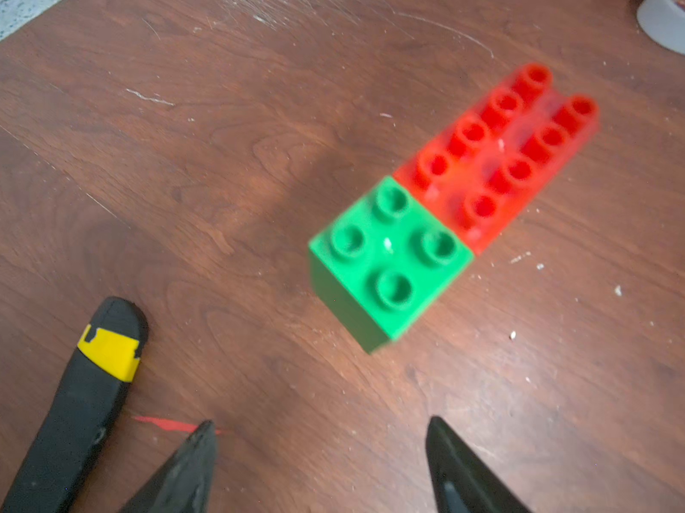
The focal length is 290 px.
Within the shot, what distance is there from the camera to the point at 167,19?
0.304m

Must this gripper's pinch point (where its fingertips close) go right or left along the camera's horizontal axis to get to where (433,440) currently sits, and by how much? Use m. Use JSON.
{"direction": "right", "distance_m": 0.033}

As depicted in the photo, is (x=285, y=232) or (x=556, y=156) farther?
(x=285, y=232)

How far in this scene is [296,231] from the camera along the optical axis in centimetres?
22.5

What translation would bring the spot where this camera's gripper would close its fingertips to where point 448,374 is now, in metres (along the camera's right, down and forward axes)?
(0.075, 0.021, 0.101)

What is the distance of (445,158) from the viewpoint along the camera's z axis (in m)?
0.083

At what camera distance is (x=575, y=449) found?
0.184 m

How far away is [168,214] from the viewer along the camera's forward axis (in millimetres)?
225

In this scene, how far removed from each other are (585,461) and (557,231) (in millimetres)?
147

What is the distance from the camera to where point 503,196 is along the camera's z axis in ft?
0.266

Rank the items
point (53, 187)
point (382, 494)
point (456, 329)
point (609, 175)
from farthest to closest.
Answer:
point (609, 175)
point (53, 187)
point (456, 329)
point (382, 494)

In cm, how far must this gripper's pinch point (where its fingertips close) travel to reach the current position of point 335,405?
9.7

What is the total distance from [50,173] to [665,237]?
1.648ft

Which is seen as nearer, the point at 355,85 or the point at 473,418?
the point at 473,418

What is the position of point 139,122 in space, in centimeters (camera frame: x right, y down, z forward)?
(-18.7, -11.5, 25.6)

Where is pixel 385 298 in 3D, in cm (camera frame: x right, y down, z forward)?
(1.0, 0.9, 6.8)

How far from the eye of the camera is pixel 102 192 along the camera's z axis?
0.229 meters

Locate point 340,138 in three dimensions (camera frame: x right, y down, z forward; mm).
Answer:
(-3, -97, 259)

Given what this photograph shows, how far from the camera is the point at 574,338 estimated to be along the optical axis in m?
0.208

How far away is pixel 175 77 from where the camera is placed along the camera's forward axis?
0.276 m

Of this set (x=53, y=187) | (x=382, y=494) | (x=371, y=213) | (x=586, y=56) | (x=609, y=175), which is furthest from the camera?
(x=586, y=56)

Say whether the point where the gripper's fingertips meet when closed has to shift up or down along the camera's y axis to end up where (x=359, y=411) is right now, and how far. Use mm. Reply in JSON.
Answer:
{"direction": "down", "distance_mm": 41}

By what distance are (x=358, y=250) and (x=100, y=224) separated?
247 millimetres

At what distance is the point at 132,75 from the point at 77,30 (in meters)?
0.097

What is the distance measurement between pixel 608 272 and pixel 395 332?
0.243 meters

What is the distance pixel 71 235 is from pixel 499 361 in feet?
1.082

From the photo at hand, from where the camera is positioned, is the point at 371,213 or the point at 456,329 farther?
the point at 456,329
